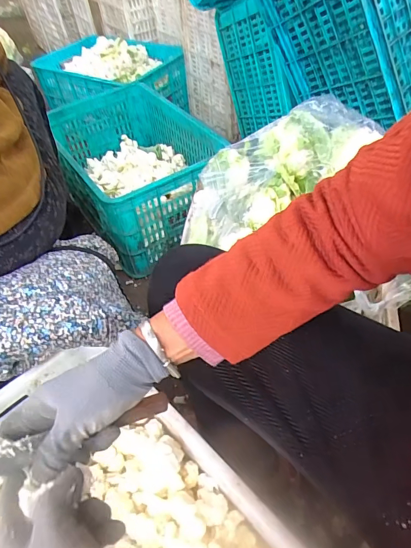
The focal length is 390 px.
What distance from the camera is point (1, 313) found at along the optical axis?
51.2cm

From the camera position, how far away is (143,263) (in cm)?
105.3

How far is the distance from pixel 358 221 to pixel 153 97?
3.568ft

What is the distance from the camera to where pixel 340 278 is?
0.31 meters

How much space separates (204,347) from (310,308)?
0.10 m

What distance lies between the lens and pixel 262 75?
3.481ft

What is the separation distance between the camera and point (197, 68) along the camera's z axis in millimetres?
1478

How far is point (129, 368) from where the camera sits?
0.32 metres

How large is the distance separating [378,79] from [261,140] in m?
0.24

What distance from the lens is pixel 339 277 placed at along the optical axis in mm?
314

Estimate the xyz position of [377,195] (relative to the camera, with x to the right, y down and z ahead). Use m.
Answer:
(0.114, -0.052, 0.257)

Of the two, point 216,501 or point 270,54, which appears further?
point 270,54

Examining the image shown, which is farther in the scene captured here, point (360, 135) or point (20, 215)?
point (360, 135)

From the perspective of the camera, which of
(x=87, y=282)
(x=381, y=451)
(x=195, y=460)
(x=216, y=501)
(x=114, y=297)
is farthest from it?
(x=114, y=297)

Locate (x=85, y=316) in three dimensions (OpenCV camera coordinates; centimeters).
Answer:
(-16.2, 5.7, 52.5)

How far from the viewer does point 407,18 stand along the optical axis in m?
0.69

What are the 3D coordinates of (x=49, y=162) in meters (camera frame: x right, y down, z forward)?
(-0.290, -0.207, 0.725)

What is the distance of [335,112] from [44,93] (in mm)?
1430

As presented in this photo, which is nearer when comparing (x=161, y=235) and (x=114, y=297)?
(x=114, y=297)

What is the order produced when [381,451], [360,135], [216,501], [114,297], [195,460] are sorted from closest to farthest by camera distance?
[381,451] → [216,501] → [195,460] → [114,297] → [360,135]

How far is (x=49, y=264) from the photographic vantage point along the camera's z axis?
608 millimetres

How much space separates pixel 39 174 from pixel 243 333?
45.7cm

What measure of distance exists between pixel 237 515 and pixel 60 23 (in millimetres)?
2634
